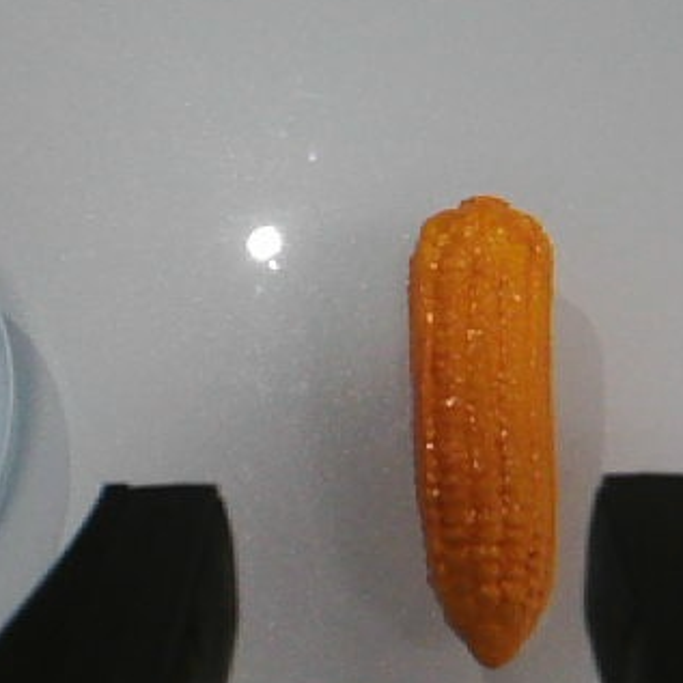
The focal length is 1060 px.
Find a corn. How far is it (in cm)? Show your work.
Pixel: (481, 263)
Edge pixels: (478, 197), (488, 664)
Apparent size = sqrt((488 - 478)**2 + (664 - 197)**2) = 467 px
Physical size ~ 13.8 cm
Depth = focal length * physical size / apparent size = 1060 * 13.8 / 467 = 31.3 cm
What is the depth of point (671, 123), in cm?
38.1
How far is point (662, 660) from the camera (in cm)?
8.9
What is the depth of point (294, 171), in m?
0.399
